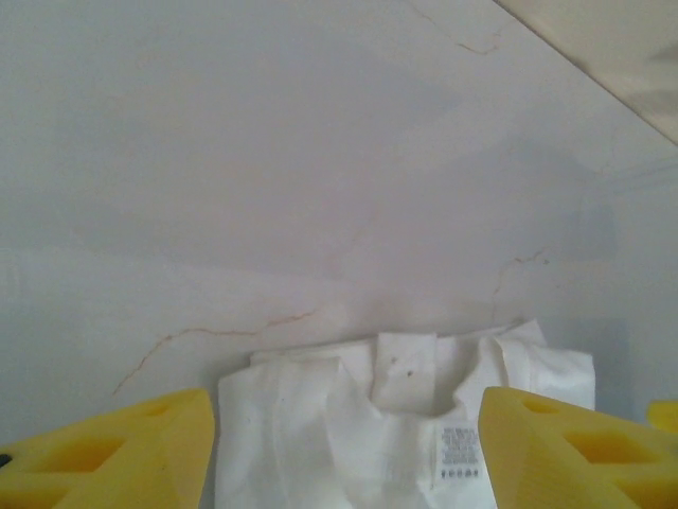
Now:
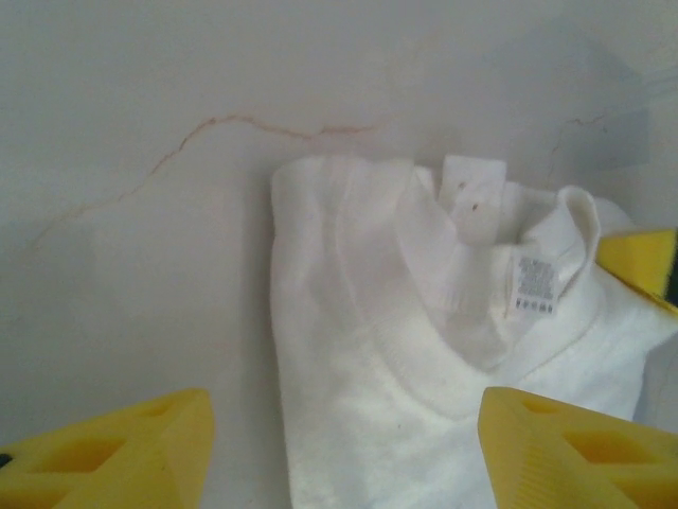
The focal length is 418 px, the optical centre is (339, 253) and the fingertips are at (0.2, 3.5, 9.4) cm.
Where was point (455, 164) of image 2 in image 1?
[387, 342]
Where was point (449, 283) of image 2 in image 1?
[383, 453]
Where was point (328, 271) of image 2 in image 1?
[266, 465]
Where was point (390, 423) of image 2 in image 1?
out of view
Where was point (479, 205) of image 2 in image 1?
[413, 372]
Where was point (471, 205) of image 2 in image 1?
[406, 372]
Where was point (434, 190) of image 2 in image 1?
[371, 362]
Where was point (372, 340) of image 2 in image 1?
out of view
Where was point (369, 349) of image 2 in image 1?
out of view
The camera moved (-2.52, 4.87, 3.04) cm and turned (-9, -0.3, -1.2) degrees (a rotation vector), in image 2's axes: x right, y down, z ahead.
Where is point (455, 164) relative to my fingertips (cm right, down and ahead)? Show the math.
In image 1: (387, 342)
Lens distortion: small
Without the rotation = (387, 342) rotated by (9, 0.3, 1.2) degrees = (387, 276)
Parallax in y = 276 - 164 = 112 px
Pixels from centre = 276 - 253 = 23 px
Depth = (focal length * move down - pixels from centre * move ahead) / parallax = (418 * 4.87 - 23 * 3.04) / 112 = (2035.66 - 69.92) / 112 = 1965.74 / 112 = 17.6 cm
Right of the camera = (x - centre x) * depth / focal length = (455 - 339) * 17.6 / 418 = 4.9 cm
Down from the camera = (y - centre y) * depth / focal length = (164 - 253) * 17.6 / 418 = -3.7 cm
Offset = (right, down, depth) - fingertips = (4.9, -3.7, 17.6) - (0.2, 3.5, 9.4) = (4.7, -7.2, 8.2) cm
Between the fingers? no
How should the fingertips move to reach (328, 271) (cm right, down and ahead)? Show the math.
In image 1: (266, 465)
Lens distortion: small
Without the rotation = (266, 465) rotated by (9, 0.3, 1.2) degrees = (269, 386)
Parallax in y = 386 - 271 = 115 px
Pixels from centre = 386 - 253 = 133 px
Depth = (focal length * move down - pixels from centre * move ahead) / parallax = (418 * 4.87 - 133 * 3.04) / 115 = (2035.66 - 404.32) / 115 = 1631.34 / 115 = 14.2 cm
Right of the camera = (x - centre x) * depth / focal length = (328 - 339) * 14.2 / 418 = -0.4 cm
Down from the camera = (y - centre y) * depth / focal length = (271 - 253) * 14.2 / 418 = 0.6 cm
Offset = (right, down, depth) - fingertips = (-0.4, 0.6, 14.2) - (0.2, 3.5, 9.4) = (-0.6, -2.9, 4.8) cm
Between the fingers? no
